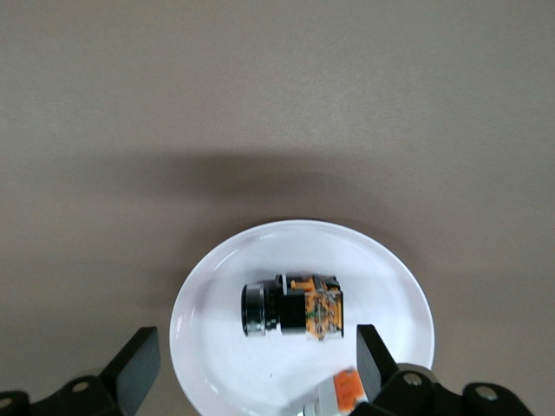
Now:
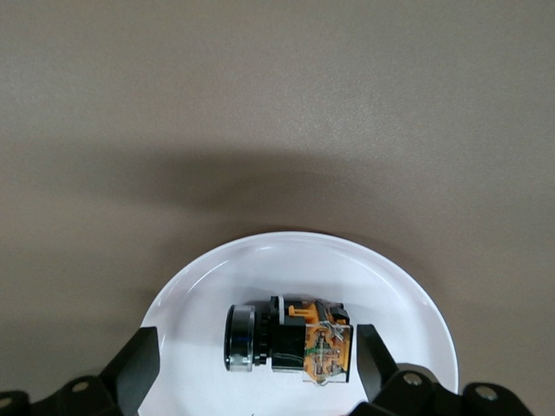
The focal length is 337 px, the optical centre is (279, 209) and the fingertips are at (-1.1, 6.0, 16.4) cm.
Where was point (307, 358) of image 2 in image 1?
[308, 320]
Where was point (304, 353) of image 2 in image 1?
[306, 316]
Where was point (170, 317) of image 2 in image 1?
[196, 299]
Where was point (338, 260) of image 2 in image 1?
[329, 241]
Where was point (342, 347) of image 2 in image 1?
[336, 310]
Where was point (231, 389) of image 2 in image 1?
[250, 354]
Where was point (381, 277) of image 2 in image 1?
[365, 252]
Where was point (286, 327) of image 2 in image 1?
[289, 297]
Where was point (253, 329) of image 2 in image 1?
[263, 302]
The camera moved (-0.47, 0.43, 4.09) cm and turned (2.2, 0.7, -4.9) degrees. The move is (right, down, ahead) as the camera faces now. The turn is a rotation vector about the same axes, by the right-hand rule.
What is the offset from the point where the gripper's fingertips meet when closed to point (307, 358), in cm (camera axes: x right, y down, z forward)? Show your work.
In image 1: (308, 320)
Lens distortion: small
Without the rotation = (308, 320) rotated by (-2.2, -0.7, 4.9) degrees = (294, 336)
Parallax in y = 336 − 358 = -22 px
Pixels from centre = 336 − 209 = 127 px
Depth = (focal length × move down − pixels from centre × move ahead) / parallax = (337 × 0.43 − 127 × 4.09) / (-22) = (144.91 − 519.43) / (-22) = -374.52 / (-22) = 17.0 cm
Right of the camera = (x − centre x) × depth / focal length = (307 − 279) × 17.0 / 337 = 1.4 cm
Down from the camera = (y − centre y) × depth / focal length = (358 − 209) × 17.0 / 337 = 7.5 cm
Offset = (right, down, depth) − fingertips = (1.4, 7.5, 17.0) − (-1.1, 6.0, 16.4) = (2.5, 1.5, 0.6) cm
Would the fingertips close on that exact spot? maybe
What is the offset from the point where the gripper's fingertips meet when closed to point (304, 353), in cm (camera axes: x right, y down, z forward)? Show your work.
In image 1: (306, 316)
Lens distortion: small
Without the rotation = (306, 316) rotated by (-2.2, -0.7, 4.9) degrees = (292, 332)
Parallax in y = 332 − 353 = -21 px
Pixels from centre = 332 − 209 = 123 px
Depth = (focal length × move down − pixels from centre × move ahead) / parallax = (337 × 0.43 − 123 × 4.09) / (-21) = (144.91 − 503.07) / (-21) = -358.16 / (-21) = 17.1 cm
Right of the camera = (x − centre x) × depth / focal length = (304 − 279) × 17.1 / 337 = 1.3 cm
Down from the camera = (y − centre y) × depth / focal length = (353 − 209) × 17.1 / 337 = 7.3 cm
Offset = (right, down, depth) − fingertips = (1.3, 7.3, 17.1) − (-1.1, 6.0, 16.4) = (2.4, 1.3, 0.7) cm
Would the fingertips close on that exact spot? maybe
